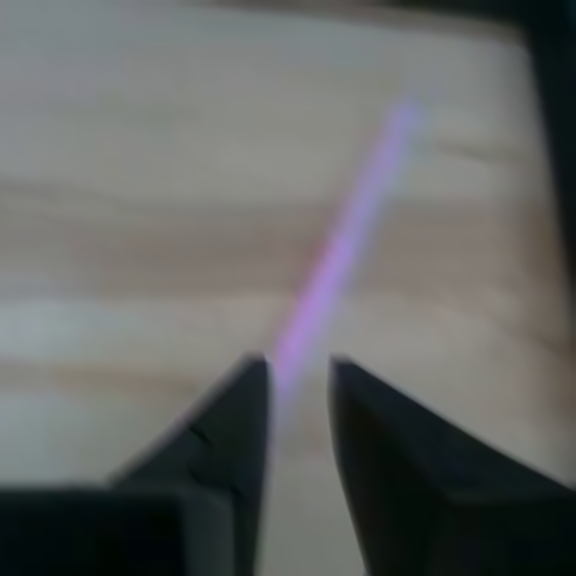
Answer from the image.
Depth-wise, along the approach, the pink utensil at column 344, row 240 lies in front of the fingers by 0.045 m.
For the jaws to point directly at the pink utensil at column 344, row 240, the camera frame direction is up.
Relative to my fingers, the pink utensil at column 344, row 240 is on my right.
